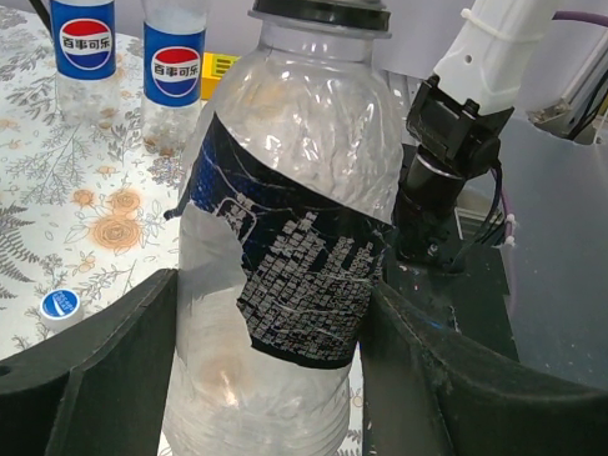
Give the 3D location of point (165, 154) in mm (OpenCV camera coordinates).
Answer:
(-152, -81, 527)

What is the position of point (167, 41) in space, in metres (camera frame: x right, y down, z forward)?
(-0.124, -0.169, 0.434)

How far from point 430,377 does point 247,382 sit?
0.056 m

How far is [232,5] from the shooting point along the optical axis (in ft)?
2.294

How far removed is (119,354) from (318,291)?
0.044 m

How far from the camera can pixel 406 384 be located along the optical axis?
9.4 cm

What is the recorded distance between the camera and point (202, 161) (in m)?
0.106

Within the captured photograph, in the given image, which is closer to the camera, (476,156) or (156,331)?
(156,331)

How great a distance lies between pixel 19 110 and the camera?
524 millimetres

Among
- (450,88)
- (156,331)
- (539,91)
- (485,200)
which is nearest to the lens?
(156,331)

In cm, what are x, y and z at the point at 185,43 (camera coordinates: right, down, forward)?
(-10.9, -16.9, 43.9)

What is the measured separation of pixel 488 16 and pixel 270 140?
0.356 metres

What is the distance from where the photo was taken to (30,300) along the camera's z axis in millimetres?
371

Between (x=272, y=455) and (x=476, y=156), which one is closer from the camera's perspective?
(x=272, y=455)

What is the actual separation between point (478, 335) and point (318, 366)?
0.369 metres

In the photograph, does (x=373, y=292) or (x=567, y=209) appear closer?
(x=373, y=292)

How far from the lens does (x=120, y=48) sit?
0.662 meters

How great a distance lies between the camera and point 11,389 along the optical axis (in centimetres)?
5.8

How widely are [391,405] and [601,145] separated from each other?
0.814 metres

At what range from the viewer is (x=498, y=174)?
0.496 metres

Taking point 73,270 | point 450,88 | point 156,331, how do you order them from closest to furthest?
point 156,331
point 73,270
point 450,88

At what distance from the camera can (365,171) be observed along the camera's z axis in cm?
10.3
